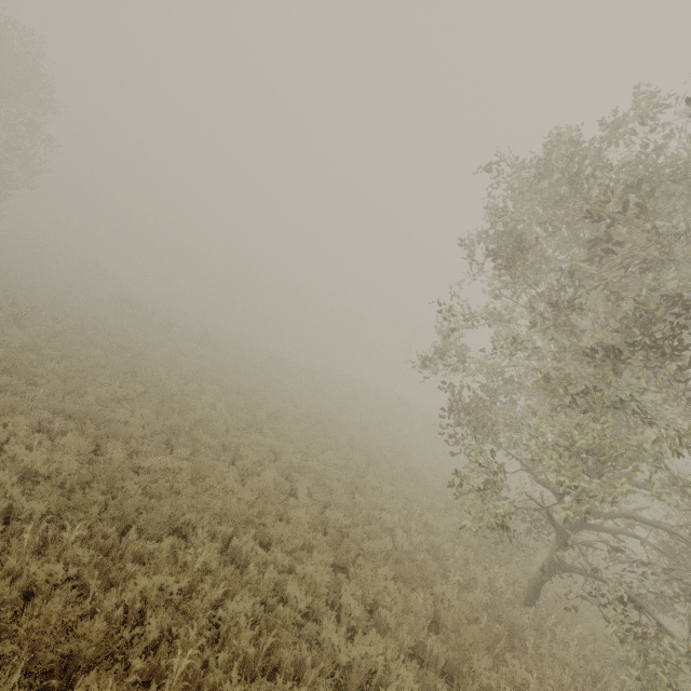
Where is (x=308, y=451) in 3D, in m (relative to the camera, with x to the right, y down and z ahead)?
(-1.50, 4.28, 13.89)

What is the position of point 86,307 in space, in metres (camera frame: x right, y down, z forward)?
(-20.56, -3.05, 27.47)

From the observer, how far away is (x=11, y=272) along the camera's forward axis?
1198 inches

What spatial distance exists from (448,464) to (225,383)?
44.6 feet

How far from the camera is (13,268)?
3316 centimetres

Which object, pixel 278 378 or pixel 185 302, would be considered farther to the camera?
pixel 185 302

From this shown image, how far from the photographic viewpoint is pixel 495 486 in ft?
22.1

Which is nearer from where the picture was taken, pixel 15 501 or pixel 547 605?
pixel 15 501

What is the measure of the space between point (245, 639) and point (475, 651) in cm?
438

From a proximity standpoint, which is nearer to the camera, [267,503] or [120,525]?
[120,525]

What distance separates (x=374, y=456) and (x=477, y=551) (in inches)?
280

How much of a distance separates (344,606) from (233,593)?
1917 millimetres

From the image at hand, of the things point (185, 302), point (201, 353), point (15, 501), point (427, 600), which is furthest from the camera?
point (185, 302)

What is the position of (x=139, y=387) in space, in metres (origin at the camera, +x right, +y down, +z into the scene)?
(-7.52, 1.52, 12.63)

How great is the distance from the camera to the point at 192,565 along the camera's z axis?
543 cm

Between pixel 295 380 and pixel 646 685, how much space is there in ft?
91.2

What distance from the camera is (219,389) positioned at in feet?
59.2

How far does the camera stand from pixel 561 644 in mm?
6613

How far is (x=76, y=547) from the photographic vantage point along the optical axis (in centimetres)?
498

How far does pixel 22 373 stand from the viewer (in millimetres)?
10016

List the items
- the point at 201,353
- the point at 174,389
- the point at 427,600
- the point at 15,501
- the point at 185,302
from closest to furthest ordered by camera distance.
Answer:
the point at 15,501 → the point at 427,600 → the point at 174,389 → the point at 201,353 → the point at 185,302

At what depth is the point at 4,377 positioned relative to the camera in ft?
31.1

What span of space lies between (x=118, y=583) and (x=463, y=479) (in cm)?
607
